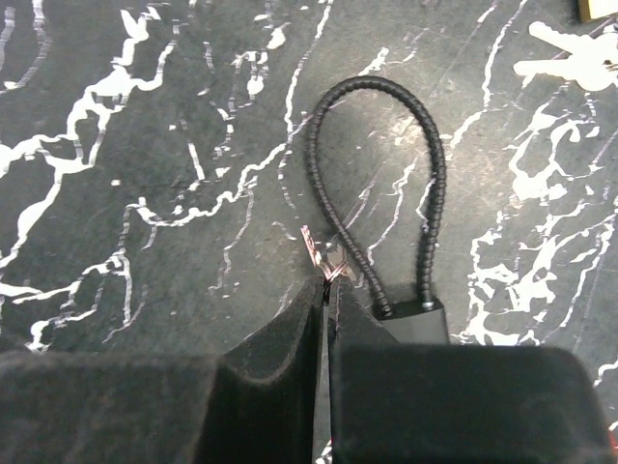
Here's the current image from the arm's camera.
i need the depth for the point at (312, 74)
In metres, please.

0.19 m

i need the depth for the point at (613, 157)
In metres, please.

0.18 m

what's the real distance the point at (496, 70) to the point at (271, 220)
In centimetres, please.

12 cm

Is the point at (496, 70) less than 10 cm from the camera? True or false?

false

